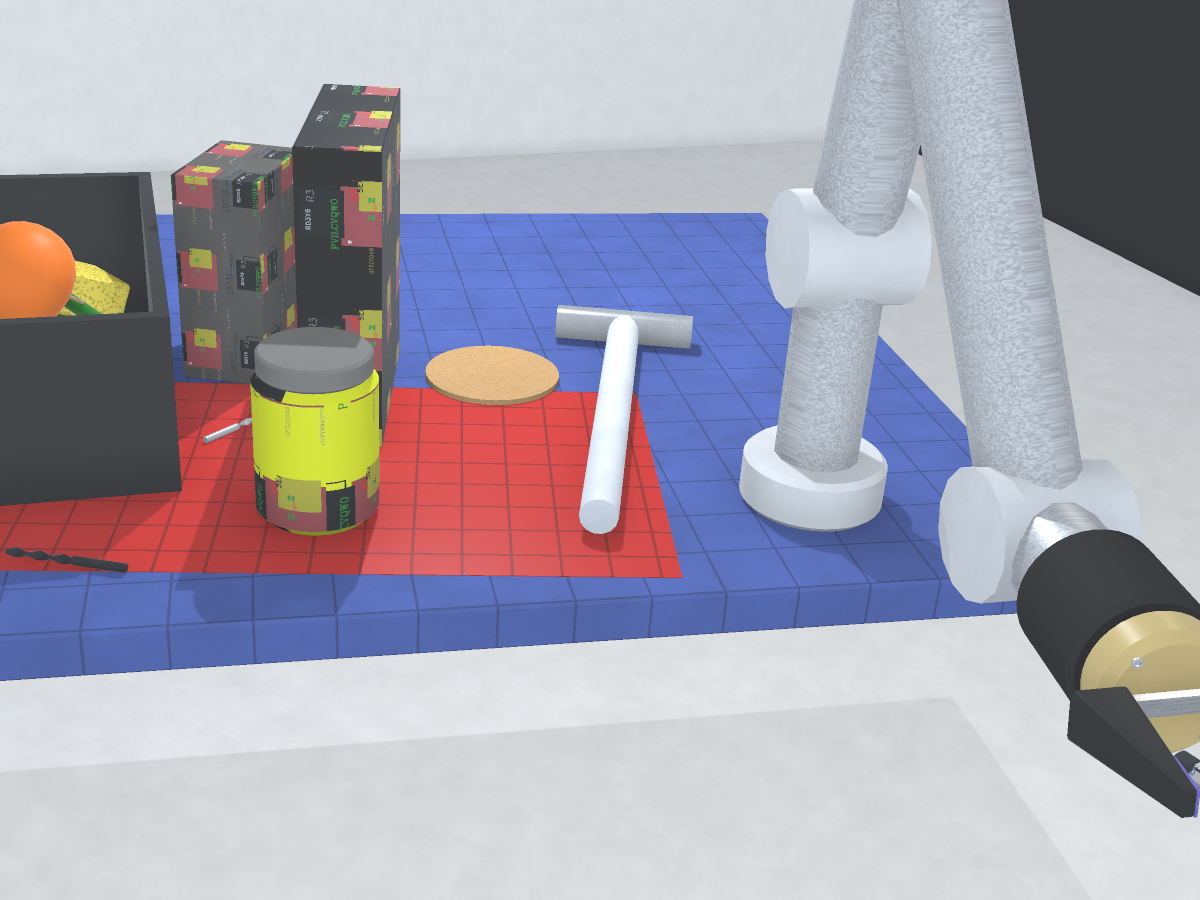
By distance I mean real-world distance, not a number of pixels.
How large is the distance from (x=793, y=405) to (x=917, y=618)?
15.4 cm

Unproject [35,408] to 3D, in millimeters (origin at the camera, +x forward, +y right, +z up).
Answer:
(895, -341, 25)

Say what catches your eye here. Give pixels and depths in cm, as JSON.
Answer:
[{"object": "box", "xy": [233, 256], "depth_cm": 105.1}, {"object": "jar", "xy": [315, 430], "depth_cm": 87.1}]

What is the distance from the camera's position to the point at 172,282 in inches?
49.98

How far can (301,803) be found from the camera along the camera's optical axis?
191.2 centimetres

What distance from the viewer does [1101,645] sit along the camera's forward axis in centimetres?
64.8

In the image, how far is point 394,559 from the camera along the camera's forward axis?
2.922ft

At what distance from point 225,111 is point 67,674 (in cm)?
370.4

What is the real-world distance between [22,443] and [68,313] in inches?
6.69

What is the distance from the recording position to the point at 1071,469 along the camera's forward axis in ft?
2.529

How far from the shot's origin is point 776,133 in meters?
4.982

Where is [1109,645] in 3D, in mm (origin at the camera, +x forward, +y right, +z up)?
(644, 221, -85)

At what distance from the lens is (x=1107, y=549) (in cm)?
69.4

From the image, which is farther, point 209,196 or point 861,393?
point 209,196

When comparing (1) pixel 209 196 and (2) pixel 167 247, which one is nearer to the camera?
(1) pixel 209 196

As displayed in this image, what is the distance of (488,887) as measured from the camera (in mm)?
1800

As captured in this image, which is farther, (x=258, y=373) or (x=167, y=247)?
(x=167, y=247)

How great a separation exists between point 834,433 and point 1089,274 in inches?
129.83
